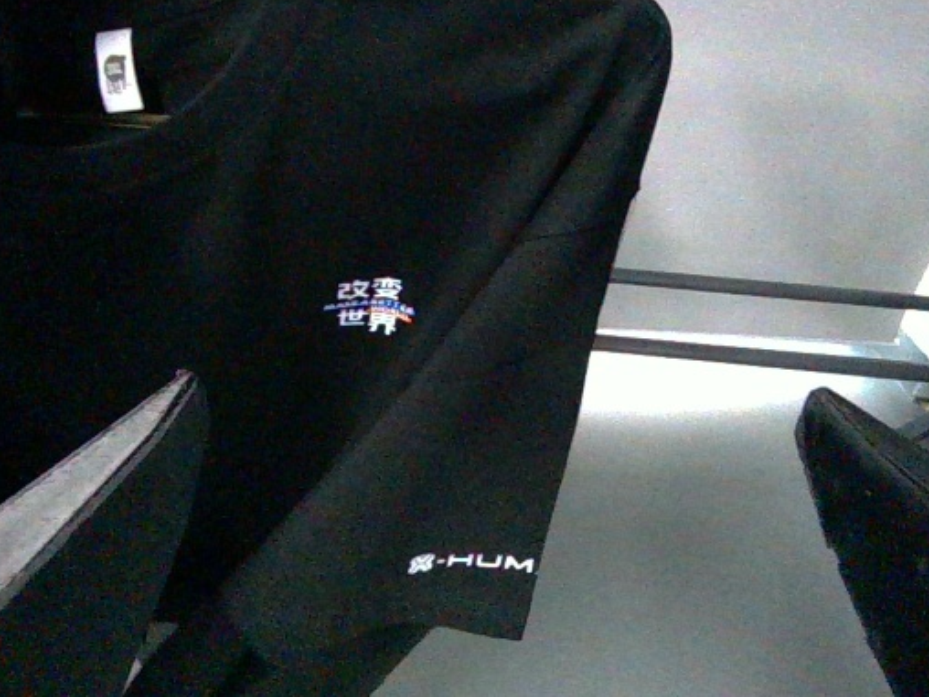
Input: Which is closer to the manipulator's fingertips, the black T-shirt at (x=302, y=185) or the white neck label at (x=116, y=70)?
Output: black T-shirt
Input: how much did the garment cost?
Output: Can't tell the price from this photo.
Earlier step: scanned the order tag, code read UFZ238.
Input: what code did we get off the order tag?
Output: UFZ238
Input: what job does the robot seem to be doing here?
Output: It seems to be handling clothing, probably reaching for a garment.
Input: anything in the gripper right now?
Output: No, the jaws look open with nothing clearly gripped between them.
